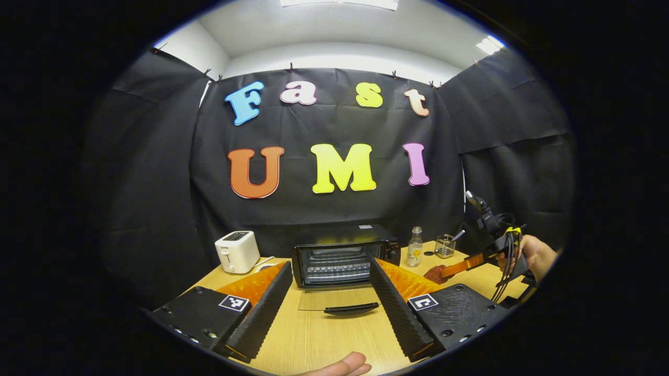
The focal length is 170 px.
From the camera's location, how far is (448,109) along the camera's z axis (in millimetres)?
861

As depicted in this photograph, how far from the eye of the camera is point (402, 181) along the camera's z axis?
2.762 ft

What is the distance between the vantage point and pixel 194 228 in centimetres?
62.5

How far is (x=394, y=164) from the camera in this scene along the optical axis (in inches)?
33.22

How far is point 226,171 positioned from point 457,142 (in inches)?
56.25

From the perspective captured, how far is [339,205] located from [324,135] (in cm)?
42.5

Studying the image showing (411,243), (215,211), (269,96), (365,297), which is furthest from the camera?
(269,96)

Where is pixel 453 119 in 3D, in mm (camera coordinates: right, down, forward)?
(856, -586, 837)

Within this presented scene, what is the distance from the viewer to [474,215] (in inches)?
28.74

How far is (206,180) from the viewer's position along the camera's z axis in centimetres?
68.5

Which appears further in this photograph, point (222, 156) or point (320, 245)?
point (222, 156)

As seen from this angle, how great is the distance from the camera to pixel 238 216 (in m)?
0.739

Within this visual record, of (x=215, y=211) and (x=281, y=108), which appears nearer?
(x=215, y=211)

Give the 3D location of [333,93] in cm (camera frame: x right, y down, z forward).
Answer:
(0.7, -69.1, 85.8)

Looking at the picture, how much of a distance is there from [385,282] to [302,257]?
1.295 feet

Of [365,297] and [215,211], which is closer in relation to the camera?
[365,297]

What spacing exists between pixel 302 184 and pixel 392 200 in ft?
1.547

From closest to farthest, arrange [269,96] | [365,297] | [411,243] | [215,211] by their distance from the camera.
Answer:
[365,297], [411,243], [215,211], [269,96]

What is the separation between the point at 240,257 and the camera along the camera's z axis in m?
0.504

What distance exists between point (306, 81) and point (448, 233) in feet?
4.743

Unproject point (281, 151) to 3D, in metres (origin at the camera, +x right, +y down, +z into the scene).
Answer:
(-0.256, -0.237, 0.797)

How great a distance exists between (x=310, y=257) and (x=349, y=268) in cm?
17.5

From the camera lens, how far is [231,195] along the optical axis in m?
0.735
